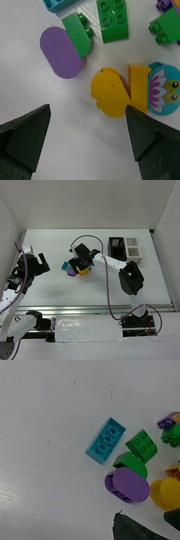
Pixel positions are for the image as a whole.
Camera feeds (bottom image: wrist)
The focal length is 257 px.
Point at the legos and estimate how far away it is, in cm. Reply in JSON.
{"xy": [131, 464], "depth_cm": 37.7}
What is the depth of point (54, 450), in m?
0.388
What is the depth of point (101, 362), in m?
0.417
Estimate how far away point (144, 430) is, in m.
0.421
